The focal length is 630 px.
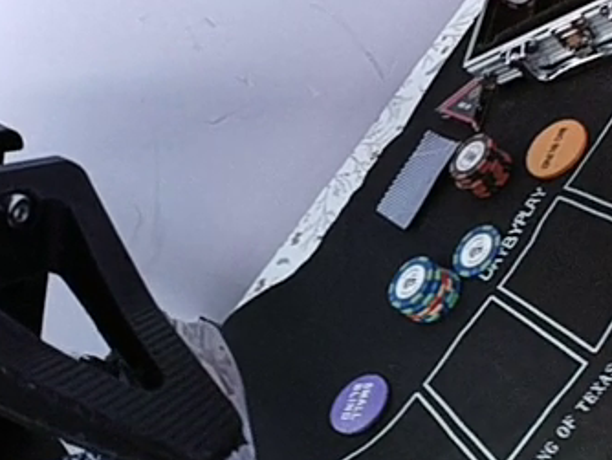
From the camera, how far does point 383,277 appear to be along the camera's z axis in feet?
1.609

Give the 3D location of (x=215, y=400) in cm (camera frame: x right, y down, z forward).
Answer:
(-1.5, 2.8, 10.0)

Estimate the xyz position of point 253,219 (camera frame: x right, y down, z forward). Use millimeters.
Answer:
(-62, -13, 735)

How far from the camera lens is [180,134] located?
0.680 meters

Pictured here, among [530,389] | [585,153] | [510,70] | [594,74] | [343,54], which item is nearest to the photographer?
[530,389]

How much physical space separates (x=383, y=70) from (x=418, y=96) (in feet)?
0.412

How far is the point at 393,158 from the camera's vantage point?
23.08 inches

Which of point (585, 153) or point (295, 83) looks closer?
point (585, 153)

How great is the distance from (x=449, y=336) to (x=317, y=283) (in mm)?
197

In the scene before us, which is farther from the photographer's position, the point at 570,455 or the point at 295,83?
the point at 295,83

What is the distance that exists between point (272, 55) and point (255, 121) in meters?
0.078

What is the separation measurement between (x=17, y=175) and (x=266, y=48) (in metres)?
0.596

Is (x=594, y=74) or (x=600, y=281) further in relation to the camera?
(x=594, y=74)

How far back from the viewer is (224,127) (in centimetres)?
69.2

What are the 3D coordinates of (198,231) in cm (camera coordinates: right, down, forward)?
(-12.5, 0.2, 72.0)

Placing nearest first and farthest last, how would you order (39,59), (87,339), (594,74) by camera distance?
(594,74)
(39,59)
(87,339)

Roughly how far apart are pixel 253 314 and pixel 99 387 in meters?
0.513

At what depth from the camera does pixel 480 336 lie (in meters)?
0.369

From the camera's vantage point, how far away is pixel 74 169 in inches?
5.05

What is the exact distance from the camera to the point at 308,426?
43.2cm

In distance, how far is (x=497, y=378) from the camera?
339 millimetres

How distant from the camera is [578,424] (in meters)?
0.277
